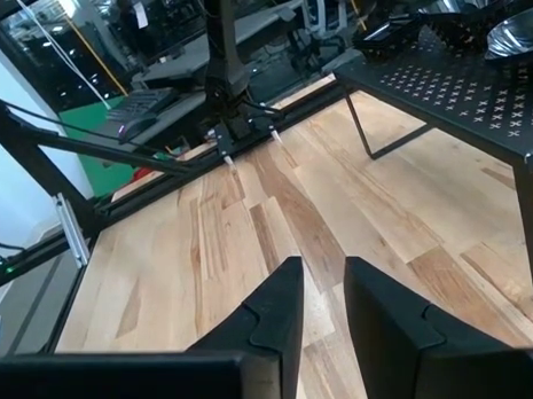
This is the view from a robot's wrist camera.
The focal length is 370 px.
Prompt: What's the move from fingertips to the black perforated stand @ (526, 112), per gripper axis?
Response: right 136 mm, up 29 mm, forward 141 mm

